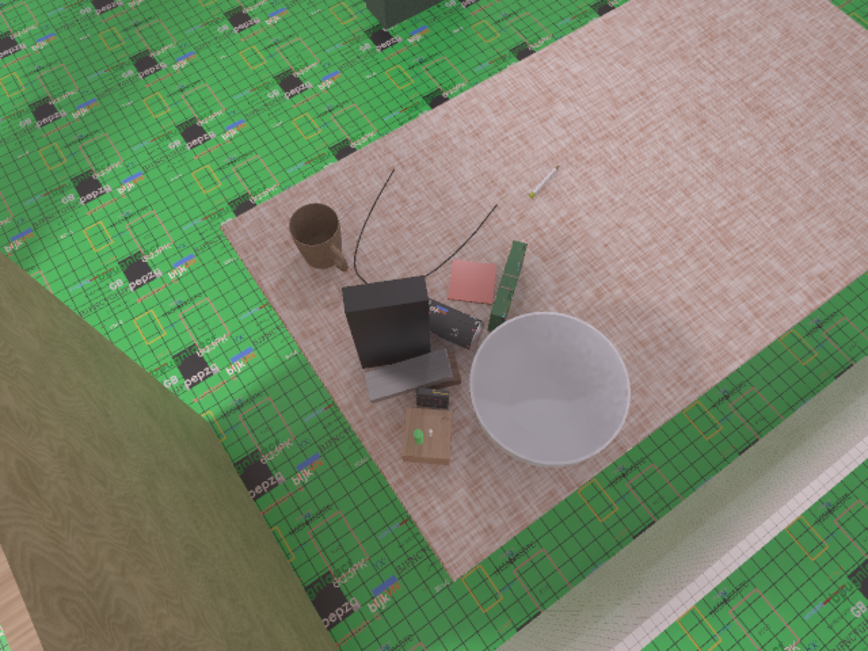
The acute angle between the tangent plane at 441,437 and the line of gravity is 90 degrees.
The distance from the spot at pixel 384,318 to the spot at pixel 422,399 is 172 millimeters.
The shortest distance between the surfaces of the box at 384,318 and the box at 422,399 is 67 millimeters.
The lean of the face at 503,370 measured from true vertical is 48 degrees.
